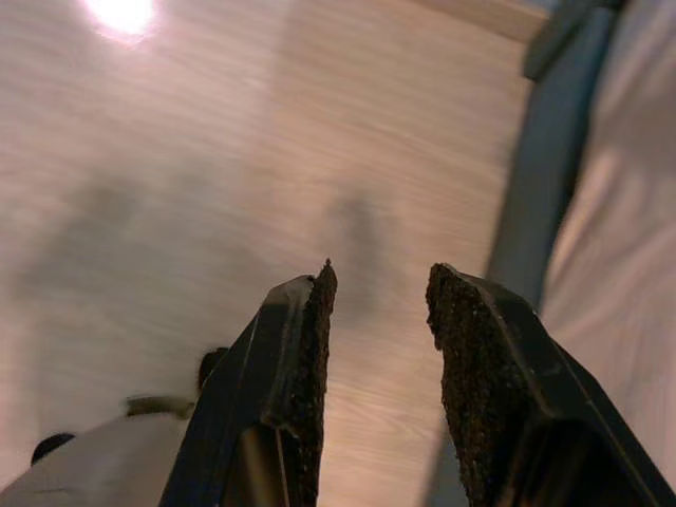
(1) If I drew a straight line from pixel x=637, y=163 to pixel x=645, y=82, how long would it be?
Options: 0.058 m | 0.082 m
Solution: 0.082 m
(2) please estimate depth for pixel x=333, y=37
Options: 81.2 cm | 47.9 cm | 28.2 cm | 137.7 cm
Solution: 81.2 cm
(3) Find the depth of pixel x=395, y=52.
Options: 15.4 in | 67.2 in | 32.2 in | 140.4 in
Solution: 32.2 in
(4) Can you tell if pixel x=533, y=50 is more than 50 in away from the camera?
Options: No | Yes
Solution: No
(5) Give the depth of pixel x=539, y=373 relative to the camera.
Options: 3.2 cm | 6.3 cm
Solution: 6.3 cm
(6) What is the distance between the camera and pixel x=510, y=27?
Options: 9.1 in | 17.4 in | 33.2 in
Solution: 33.2 in
